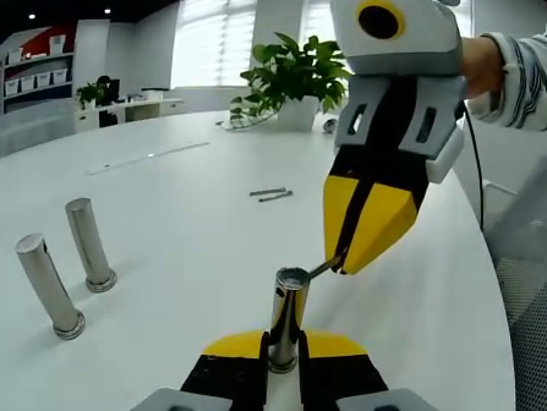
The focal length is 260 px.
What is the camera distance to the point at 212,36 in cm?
308.8

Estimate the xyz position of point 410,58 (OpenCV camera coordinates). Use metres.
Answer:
(0.080, -0.089, 0.120)

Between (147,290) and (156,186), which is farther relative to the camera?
(156,186)

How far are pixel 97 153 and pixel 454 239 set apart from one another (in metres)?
0.69

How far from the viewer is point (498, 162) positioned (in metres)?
1.65

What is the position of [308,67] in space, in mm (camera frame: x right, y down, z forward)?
(102, -407, 683)

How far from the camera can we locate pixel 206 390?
0.194 ft

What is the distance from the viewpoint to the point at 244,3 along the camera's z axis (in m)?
2.65

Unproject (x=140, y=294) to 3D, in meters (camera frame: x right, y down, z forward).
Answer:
(-0.094, 0.061, 0.156)

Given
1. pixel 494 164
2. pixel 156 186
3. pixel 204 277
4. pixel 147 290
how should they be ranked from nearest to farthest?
pixel 147 290, pixel 204 277, pixel 156 186, pixel 494 164

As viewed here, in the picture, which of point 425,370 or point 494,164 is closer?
point 425,370

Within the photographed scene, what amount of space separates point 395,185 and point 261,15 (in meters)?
3.31

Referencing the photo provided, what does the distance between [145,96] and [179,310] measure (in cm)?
405.1

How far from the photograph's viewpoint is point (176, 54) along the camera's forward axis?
356.7cm

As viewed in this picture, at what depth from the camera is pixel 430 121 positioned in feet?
0.40

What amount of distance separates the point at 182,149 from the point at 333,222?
0.47 meters

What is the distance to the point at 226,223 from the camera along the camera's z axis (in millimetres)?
258

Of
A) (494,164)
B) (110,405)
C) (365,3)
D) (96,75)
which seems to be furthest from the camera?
(96,75)

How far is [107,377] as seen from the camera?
94 millimetres

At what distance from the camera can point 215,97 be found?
327.9cm

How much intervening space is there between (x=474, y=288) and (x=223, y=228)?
255mm

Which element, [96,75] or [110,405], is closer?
[110,405]

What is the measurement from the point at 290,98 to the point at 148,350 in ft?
2.66
